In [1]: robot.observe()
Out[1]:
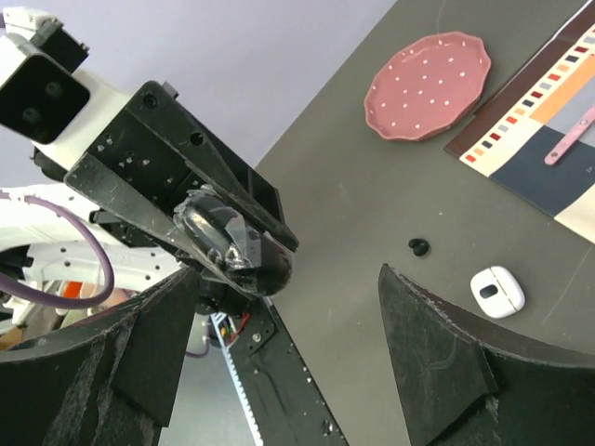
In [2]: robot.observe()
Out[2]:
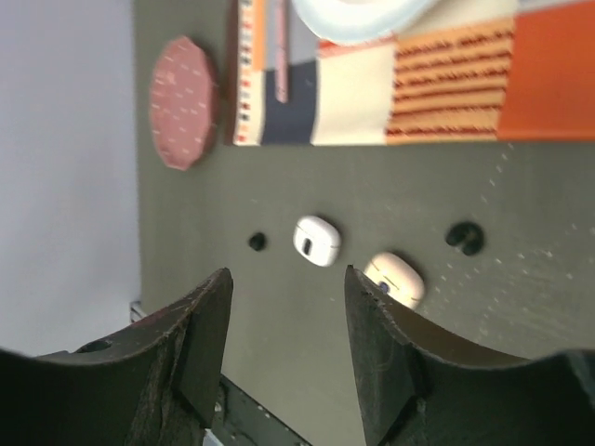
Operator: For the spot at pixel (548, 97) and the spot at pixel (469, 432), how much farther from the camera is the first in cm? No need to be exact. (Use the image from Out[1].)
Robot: 38
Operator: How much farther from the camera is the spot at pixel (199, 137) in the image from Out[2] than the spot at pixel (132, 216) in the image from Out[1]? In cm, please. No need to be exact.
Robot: 35
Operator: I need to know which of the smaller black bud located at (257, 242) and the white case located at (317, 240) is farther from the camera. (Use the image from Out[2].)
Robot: smaller black bud
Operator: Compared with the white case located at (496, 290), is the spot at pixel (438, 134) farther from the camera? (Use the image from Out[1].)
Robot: yes
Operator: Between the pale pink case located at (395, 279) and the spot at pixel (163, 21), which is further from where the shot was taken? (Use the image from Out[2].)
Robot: spot at pixel (163, 21)
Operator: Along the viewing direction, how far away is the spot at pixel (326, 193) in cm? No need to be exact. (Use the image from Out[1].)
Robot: 63
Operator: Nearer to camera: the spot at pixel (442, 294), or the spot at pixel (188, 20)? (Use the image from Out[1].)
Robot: spot at pixel (442, 294)
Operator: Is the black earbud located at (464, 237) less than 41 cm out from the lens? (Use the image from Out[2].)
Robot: yes
